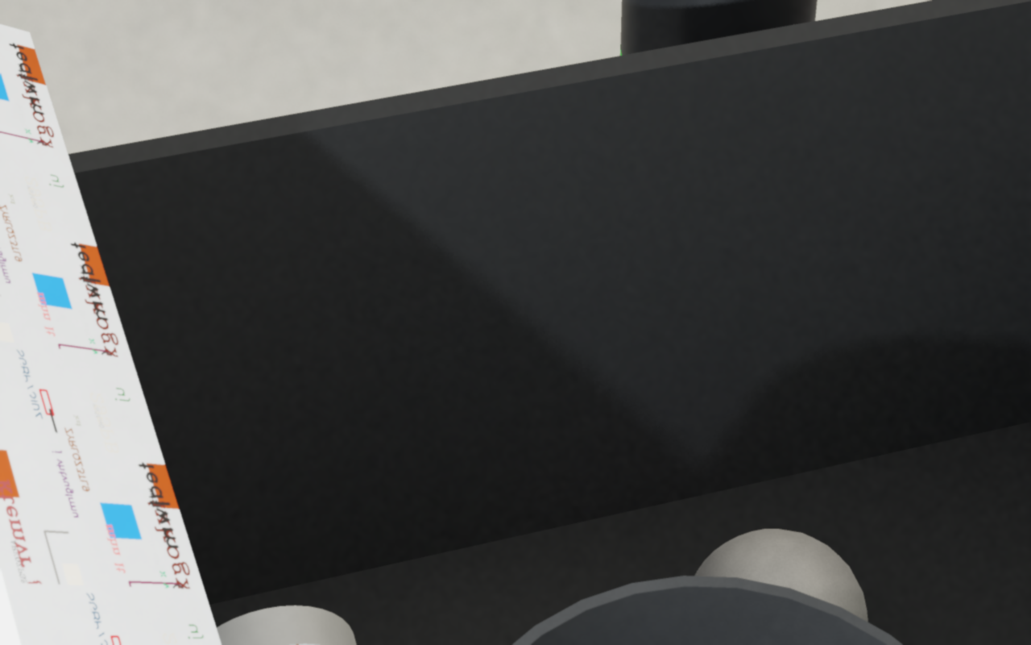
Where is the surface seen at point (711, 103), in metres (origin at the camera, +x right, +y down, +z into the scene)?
(0.067, -0.075, 0.730)

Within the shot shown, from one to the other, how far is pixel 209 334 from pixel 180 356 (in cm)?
1.3

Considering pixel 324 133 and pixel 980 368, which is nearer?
pixel 324 133

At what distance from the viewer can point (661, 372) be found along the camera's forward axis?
2.660 feet

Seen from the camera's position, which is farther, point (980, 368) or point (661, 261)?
point (980, 368)

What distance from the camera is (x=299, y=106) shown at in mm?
1333

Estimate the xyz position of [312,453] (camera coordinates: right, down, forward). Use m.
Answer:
(-0.075, 0.048, 0.786)

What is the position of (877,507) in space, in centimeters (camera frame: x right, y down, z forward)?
(14.6, 7.5, 85.8)

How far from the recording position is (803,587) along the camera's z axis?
0.74 m

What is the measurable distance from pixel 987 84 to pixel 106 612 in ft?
1.37

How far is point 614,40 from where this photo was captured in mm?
1295

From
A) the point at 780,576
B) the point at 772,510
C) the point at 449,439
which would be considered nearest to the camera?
the point at 780,576

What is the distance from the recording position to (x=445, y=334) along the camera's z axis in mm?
766

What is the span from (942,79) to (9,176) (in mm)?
360

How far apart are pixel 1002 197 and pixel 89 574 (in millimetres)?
442

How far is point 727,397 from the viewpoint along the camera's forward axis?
0.83 m

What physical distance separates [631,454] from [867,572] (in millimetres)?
103

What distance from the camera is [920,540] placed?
0.84 metres

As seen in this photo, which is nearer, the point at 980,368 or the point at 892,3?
the point at 980,368

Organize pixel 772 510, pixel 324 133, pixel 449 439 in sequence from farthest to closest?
1. pixel 772 510
2. pixel 449 439
3. pixel 324 133

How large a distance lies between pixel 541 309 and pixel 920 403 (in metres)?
0.19

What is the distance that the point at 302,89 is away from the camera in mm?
1324

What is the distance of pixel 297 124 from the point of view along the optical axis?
2.271 feet
